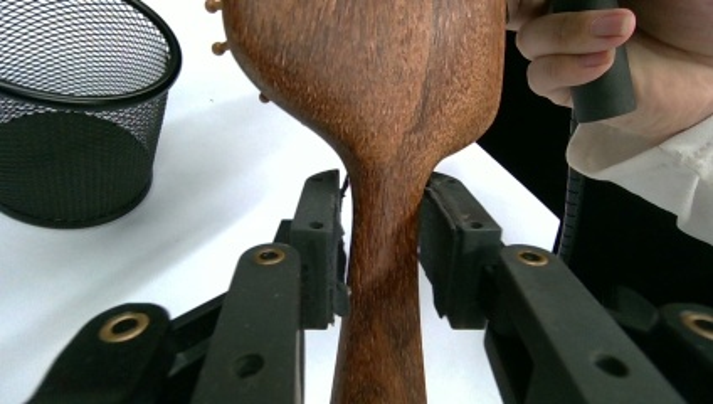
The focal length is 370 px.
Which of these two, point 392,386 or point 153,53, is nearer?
point 392,386

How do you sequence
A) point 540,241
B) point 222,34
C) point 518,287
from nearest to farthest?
point 518,287
point 222,34
point 540,241

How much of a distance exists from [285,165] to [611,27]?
0.231 metres

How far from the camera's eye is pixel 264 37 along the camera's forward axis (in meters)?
0.083

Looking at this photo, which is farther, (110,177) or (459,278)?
(110,177)

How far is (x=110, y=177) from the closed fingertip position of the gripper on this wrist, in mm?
153

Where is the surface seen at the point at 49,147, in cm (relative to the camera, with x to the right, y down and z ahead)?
(-12.9, -2.3, 15.2)

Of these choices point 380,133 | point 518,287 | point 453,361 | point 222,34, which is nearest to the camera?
point 518,287

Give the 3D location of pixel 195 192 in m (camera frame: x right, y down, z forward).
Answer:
(-0.110, -0.007, 0.250)

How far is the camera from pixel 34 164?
15.8cm

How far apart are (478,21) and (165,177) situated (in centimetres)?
22.2

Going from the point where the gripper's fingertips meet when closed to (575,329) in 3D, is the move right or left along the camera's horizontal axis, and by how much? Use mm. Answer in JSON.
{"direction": "right", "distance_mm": 23}

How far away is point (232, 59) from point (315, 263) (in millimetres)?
328

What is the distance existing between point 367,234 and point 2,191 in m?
0.194

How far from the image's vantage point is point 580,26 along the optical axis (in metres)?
0.171

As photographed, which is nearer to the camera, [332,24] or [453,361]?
[332,24]

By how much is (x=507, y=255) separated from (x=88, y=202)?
207 mm

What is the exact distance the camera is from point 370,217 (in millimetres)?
90

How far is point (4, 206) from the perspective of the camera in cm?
18.5

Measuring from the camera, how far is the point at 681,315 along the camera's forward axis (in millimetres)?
61

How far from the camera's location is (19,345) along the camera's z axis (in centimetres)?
16.2

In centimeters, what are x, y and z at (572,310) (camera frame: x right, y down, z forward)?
(3.4, 1.7, 5.8)

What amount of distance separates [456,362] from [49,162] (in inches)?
11.13

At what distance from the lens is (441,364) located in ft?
0.894

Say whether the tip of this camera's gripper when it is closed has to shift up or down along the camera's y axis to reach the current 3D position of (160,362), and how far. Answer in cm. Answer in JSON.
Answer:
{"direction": "down", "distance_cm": 1.7}

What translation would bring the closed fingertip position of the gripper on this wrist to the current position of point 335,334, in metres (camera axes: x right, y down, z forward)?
(-0.024, 0.081, 0.130)

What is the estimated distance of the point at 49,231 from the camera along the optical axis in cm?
19.3
